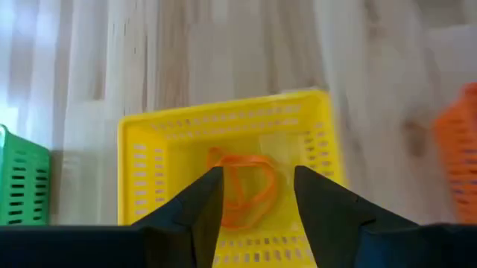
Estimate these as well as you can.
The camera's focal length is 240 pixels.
**left or right to line up w/ the orange basket at (456,123)?**
right

**If the gripper moves 9 centimetres in the direction it points, is it still short of the orange basket at (456,123), or not? Write 1 for yes and 0 for no.**
0

**How far to the left or right of where the gripper is pointing is the yellow basket at (277,126)?**
right by 2.1 centimetres

**Vertical misalignment, gripper frame, to the orange basket at (456,123): how much and which way?**
up by 0.5 centimetres

